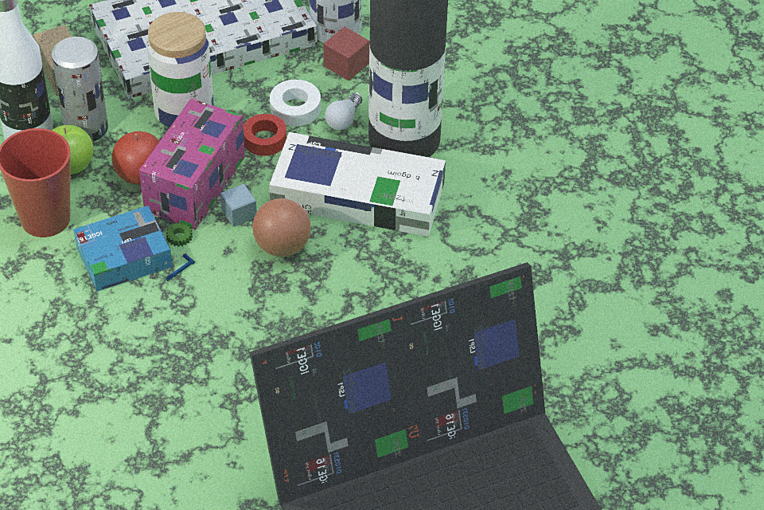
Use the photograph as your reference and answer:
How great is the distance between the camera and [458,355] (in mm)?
1890

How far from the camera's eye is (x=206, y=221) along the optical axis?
2.154 m

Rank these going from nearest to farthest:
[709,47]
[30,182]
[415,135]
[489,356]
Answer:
[489,356] → [30,182] → [415,135] → [709,47]

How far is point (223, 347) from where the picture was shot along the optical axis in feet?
6.674

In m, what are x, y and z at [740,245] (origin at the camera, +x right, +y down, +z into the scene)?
(0.417, -0.011, 2.141)

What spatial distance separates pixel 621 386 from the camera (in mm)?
2008

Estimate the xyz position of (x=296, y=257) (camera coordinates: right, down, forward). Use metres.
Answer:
(-0.099, 0.003, 2.119)

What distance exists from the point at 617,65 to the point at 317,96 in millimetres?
386

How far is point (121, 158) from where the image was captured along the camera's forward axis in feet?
7.055

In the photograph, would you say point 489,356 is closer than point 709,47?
Yes

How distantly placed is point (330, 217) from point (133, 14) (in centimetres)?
40.4

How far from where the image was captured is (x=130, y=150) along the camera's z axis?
7.048 feet

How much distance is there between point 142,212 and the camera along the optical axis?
2.118 metres

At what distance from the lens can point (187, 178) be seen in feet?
6.883

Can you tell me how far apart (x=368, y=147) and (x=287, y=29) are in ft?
0.761

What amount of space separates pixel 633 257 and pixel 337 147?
37.1cm

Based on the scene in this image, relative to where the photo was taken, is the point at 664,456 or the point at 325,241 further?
the point at 325,241

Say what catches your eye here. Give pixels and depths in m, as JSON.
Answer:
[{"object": "gear", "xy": [180, 238], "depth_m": 2.124}]
